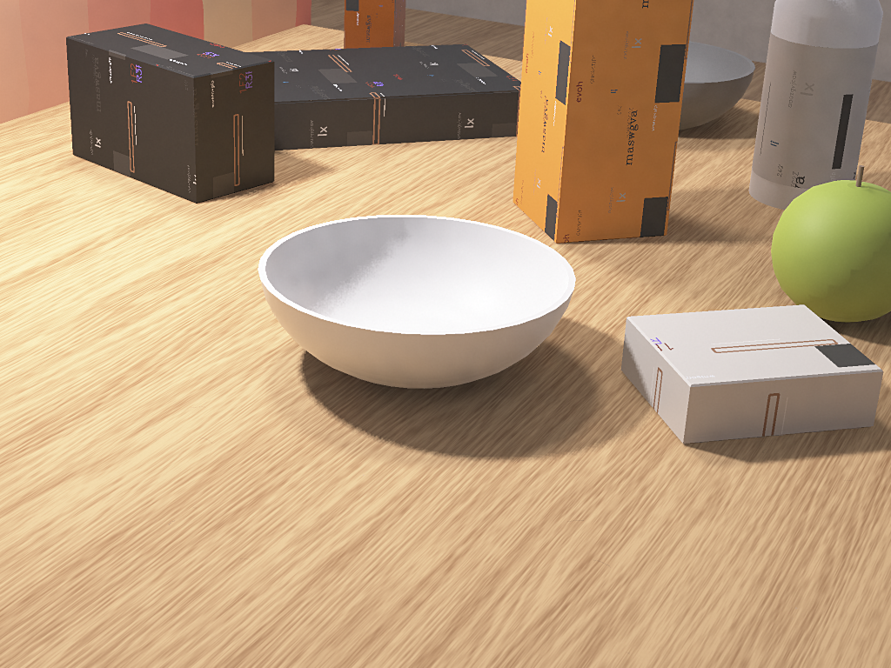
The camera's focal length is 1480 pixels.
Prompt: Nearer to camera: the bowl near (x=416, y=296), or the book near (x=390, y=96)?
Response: The bowl

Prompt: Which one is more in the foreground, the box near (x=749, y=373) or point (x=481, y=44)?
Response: The box near (x=749, y=373)

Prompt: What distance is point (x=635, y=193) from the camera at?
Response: Roughly 0.818 m

